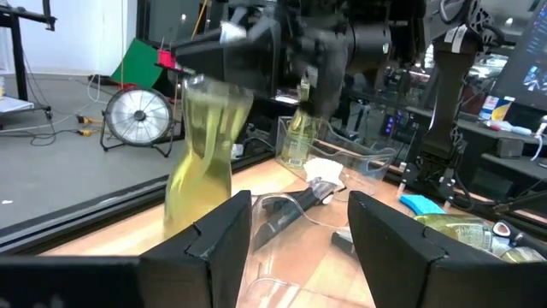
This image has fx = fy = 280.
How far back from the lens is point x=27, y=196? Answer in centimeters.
Approx. 177.8 centimeters
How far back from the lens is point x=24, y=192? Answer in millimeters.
Approx. 1806 millimeters
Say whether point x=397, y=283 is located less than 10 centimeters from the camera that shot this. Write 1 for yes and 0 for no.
1
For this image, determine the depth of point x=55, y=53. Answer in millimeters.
Approx. 4437 millimeters
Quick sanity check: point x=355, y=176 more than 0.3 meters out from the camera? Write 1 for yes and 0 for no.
1
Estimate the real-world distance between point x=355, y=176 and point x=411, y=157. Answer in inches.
Approx. 7.9 inches
